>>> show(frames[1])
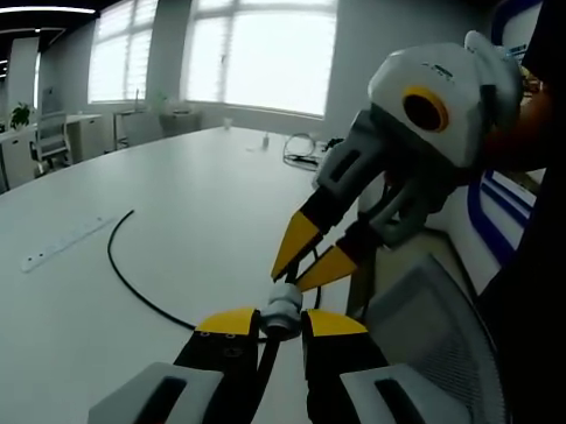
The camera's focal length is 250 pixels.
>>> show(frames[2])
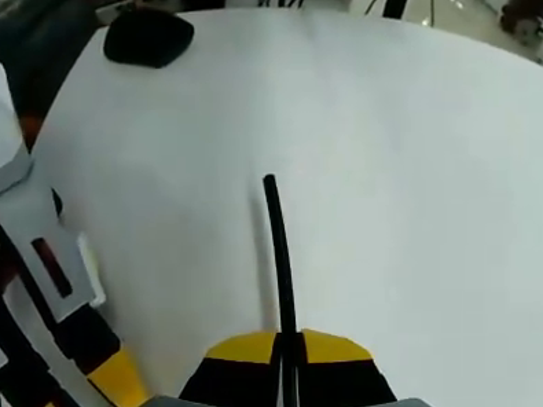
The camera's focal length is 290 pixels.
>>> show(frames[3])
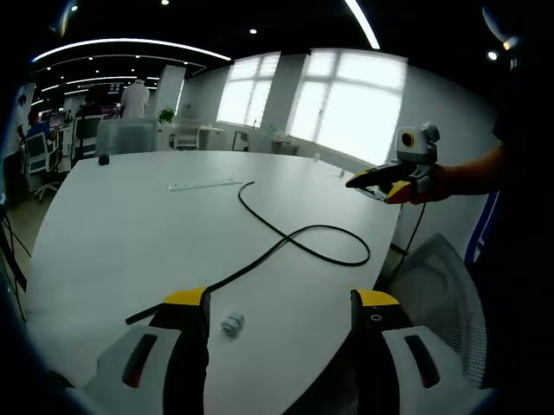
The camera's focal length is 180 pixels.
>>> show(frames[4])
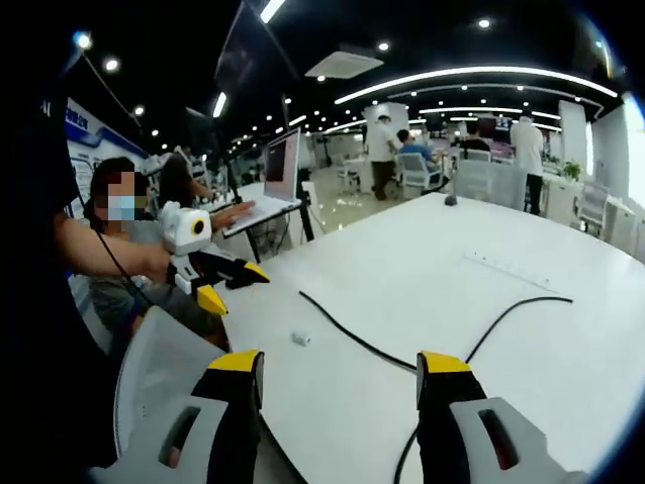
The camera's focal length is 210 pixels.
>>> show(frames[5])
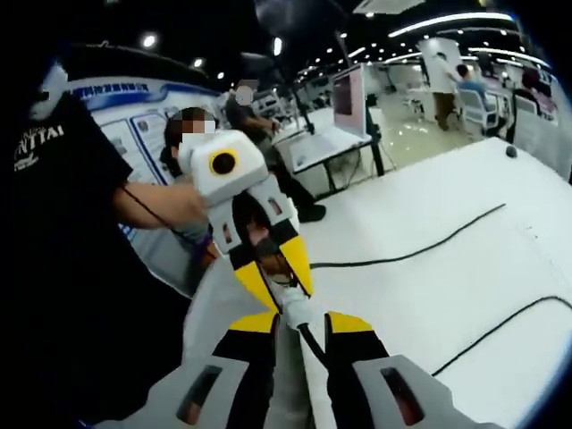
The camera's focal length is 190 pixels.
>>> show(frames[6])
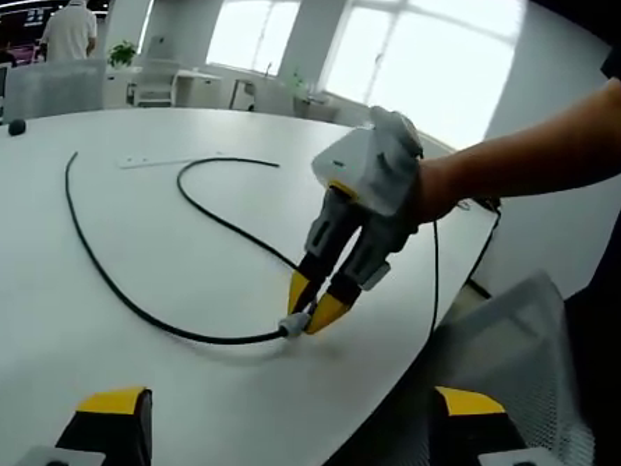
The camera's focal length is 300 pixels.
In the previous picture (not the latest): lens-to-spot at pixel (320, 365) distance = 241 millimetres.
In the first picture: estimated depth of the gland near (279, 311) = 115 millimetres.
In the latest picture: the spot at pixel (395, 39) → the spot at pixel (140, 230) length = 3020 millimetres.
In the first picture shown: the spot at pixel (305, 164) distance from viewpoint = 1218 millimetres.
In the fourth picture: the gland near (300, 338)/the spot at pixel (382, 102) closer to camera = The gland near (300, 338).
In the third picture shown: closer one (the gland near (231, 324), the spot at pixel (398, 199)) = The gland near (231, 324).
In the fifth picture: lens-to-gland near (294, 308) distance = 125 millimetres.
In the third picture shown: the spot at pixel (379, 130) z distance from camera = 2142 millimetres.
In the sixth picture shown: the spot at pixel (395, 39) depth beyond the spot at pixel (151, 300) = 2137 millimetres.
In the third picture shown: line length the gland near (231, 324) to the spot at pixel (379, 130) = 2748 millimetres.
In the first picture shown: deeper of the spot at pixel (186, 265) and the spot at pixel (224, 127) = The spot at pixel (224, 127).
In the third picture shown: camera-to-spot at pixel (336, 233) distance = 520 millimetres.
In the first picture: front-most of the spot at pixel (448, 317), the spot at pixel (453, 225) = The spot at pixel (448, 317).
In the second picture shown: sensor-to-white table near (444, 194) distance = 177 millimetres.
